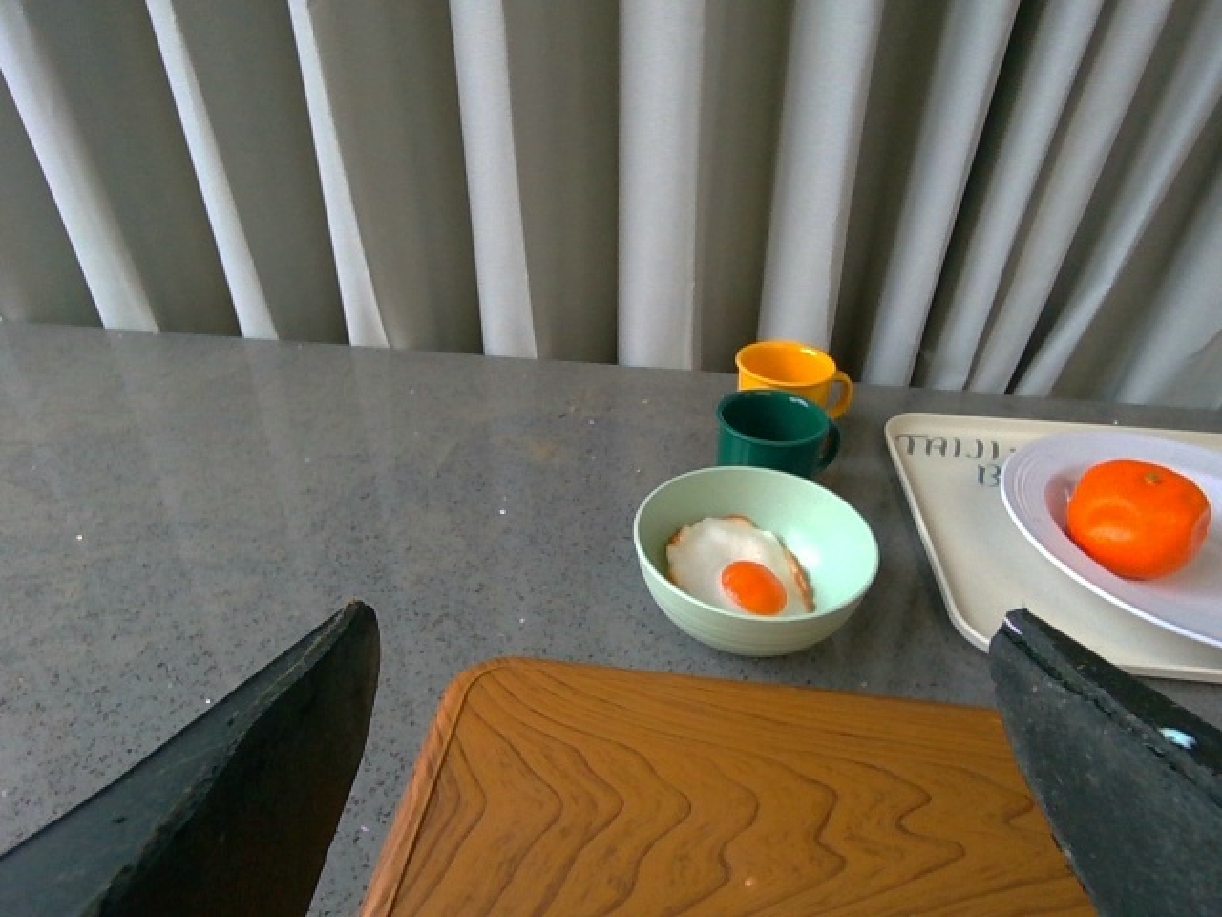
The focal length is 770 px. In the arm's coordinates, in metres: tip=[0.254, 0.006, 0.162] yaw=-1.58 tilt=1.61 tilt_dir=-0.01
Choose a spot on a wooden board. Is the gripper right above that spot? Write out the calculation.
Wooden board: at (575, 788)
Where the gripper would land: below the image
Gap right in the image ≈ -0.017 m
Gap up in the image ≈ 0.146 m
Image right, in the arm's axes = (cos(yaw), sin(yaw)) = (cos(-1.58), sin(-1.58)) = (-0.009, -1.000)
Image up, in the arm's axes = (-sin(yaw), cos(yaw)) = (1.000, -0.009)
Move = gap right × image right + gap up × image up = -0.017 × (-0.009, -1.000) + 0.146 × (1.000, -0.009) = (0.146, 0.016) m
New position = tip + move = (0.254, 0.006) + (0.146, 0.016) = (0.400, 0.022) m
Distance to move = √(0.146² + 0.016²) = 0.147 m
Lined up (within 0.02 m)? 0.147 ≥ 0.02, so no
